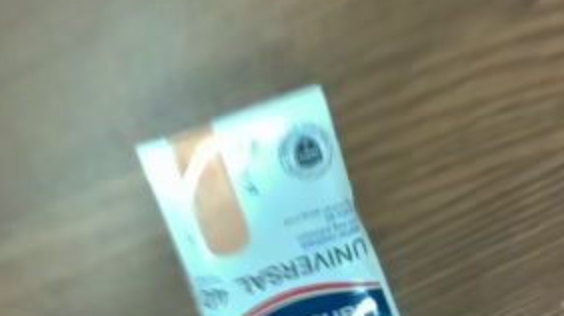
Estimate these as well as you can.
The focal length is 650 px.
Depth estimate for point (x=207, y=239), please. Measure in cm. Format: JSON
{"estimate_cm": 26.4}
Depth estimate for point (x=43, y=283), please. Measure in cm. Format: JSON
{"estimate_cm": 29.5}
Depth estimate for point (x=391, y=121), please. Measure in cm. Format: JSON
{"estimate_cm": 30.7}
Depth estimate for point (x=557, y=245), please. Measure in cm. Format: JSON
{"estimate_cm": 32.0}
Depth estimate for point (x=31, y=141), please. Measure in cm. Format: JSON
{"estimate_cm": 29.0}
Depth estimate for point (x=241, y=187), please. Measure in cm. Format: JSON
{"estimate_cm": 26.3}
